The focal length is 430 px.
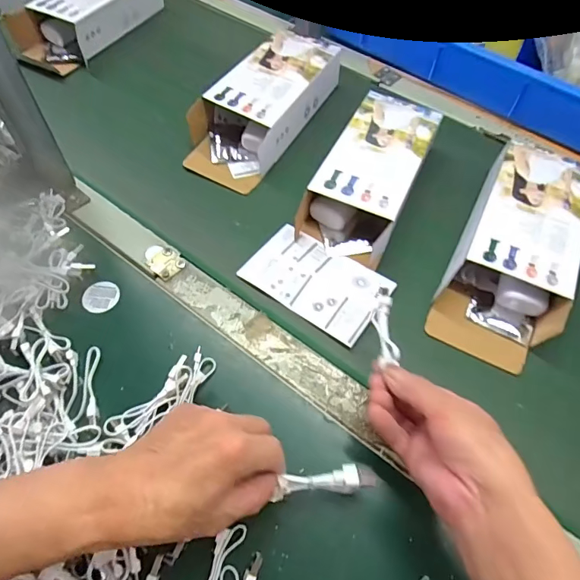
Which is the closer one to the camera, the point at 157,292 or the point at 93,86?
the point at 157,292

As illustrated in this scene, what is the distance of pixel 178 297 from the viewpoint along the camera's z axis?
42.7 centimetres

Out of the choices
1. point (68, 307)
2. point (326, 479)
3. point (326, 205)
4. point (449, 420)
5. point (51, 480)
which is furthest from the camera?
point (326, 205)

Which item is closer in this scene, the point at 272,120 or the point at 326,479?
the point at 326,479

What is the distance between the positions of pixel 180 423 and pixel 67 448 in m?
0.116

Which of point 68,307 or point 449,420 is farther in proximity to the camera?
point 68,307

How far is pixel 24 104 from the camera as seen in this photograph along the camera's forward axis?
398 millimetres

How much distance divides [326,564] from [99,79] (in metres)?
0.679

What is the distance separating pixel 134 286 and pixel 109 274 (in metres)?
0.029

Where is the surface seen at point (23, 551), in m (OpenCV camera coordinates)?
(-0.132, 0.129, 0.213)

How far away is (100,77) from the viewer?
63.9 centimetres

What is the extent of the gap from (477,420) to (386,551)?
0.405 feet

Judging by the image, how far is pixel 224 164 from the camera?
53.0 cm

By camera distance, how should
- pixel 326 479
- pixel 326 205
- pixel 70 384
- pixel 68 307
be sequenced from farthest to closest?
pixel 326 205 → pixel 68 307 → pixel 70 384 → pixel 326 479

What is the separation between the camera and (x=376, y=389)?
0.322m

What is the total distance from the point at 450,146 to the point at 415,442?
0.404 m

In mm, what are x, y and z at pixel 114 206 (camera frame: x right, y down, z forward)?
(-201, -96, 493)

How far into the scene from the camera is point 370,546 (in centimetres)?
31.5

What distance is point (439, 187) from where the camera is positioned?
0.535 metres

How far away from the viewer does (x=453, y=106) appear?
0.599 m

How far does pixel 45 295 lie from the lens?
40.4cm

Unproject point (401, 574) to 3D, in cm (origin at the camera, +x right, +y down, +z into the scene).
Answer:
(7.9, 20.2, 30.5)
